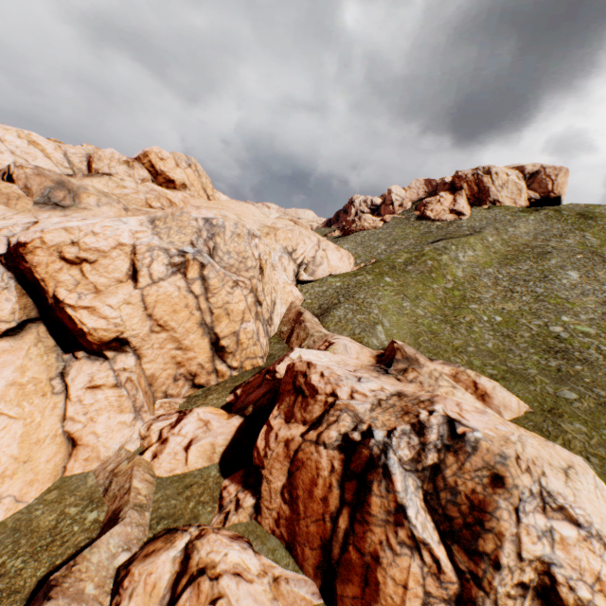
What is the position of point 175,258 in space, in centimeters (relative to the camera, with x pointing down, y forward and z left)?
(-345, 2377, 999)

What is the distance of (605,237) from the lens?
58.2m

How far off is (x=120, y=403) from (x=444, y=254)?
49.4 meters

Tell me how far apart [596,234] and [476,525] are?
73681 mm

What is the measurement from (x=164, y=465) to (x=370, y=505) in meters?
12.9

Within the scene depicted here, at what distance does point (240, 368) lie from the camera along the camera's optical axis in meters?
28.8

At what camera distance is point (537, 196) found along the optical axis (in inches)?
2997

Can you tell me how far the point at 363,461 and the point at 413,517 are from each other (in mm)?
2629

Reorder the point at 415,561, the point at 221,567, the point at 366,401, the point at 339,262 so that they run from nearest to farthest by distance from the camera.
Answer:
the point at 415,561 → the point at 221,567 → the point at 366,401 → the point at 339,262

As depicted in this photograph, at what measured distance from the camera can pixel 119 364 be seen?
70.4ft

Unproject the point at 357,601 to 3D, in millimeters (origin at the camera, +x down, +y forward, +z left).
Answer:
(11115, 11273, -2026)

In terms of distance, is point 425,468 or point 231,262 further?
point 231,262

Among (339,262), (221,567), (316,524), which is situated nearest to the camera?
(221,567)

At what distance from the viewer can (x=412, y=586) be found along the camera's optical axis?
35.1ft

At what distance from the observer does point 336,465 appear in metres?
14.1

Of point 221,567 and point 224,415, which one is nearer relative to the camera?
point 221,567

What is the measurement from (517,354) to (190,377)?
31976 millimetres

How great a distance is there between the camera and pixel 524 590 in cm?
1005

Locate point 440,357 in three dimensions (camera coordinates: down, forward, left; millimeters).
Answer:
(5576, 31031, -14110)

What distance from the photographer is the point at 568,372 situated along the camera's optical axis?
27312 mm

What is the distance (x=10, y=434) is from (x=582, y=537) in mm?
26910

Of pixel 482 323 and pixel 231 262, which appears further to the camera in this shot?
pixel 482 323

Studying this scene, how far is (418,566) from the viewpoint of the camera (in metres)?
10.9
